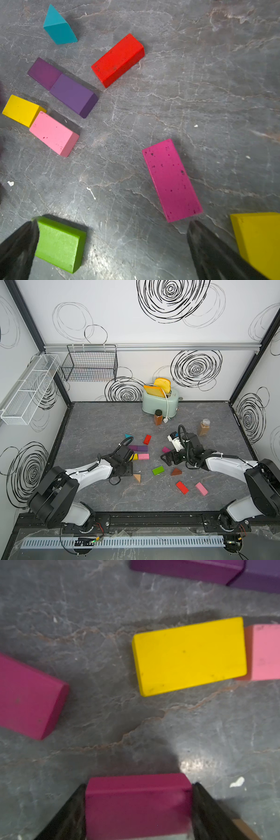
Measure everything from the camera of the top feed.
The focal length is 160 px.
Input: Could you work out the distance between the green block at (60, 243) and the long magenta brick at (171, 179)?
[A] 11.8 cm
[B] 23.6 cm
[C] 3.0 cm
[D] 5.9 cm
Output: A
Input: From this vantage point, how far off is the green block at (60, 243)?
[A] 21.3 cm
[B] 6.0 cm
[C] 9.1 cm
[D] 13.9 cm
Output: D
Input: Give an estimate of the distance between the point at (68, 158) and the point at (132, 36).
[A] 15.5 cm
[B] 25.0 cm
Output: A
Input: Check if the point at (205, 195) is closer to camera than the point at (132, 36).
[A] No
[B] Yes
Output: B
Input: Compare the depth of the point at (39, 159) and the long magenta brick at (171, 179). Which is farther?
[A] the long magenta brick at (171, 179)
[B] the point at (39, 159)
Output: B
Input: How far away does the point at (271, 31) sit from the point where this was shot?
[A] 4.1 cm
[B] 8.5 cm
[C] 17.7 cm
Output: C
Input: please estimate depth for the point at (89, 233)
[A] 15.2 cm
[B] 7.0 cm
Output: A
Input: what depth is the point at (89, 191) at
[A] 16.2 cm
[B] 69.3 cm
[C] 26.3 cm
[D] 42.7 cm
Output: A
